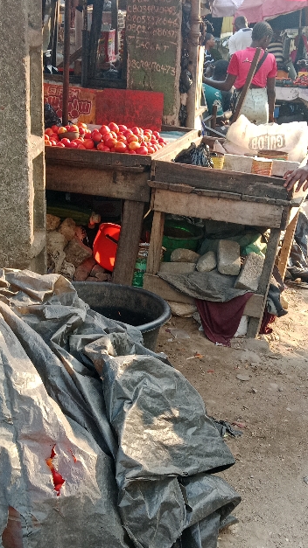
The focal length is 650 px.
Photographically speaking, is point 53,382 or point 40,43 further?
point 40,43

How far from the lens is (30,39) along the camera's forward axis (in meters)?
3.89

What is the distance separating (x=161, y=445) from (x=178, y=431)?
159mm

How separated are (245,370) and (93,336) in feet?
6.69

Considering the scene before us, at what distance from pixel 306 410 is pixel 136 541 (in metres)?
2.09

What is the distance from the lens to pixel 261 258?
506cm

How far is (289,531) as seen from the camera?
3.03m

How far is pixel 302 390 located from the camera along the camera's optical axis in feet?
14.5

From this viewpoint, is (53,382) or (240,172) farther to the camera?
(240,172)

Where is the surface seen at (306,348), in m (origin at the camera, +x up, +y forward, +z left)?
(-0.59, 5.13, -1.21)

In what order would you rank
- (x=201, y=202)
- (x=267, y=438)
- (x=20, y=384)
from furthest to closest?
(x=201, y=202) → (x=267, y=438) → (x=20, y=384)

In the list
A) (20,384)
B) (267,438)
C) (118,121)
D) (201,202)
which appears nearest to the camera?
(20,384)

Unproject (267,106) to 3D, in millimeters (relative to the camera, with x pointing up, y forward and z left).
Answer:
(2375, 9364, -1605)

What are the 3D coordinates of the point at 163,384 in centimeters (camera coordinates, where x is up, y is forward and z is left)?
(-49, 287, -4)

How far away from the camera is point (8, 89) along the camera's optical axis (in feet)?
12.7

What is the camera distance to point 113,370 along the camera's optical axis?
2660mm

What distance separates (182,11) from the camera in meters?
6.75

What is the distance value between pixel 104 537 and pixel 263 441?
1692 mm

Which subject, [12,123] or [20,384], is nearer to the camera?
[20,384]

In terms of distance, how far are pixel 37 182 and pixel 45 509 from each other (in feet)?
8.71

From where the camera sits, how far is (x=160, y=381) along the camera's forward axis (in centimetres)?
287

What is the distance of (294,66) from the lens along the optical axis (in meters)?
16.8

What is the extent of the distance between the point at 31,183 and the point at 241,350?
6.58ft
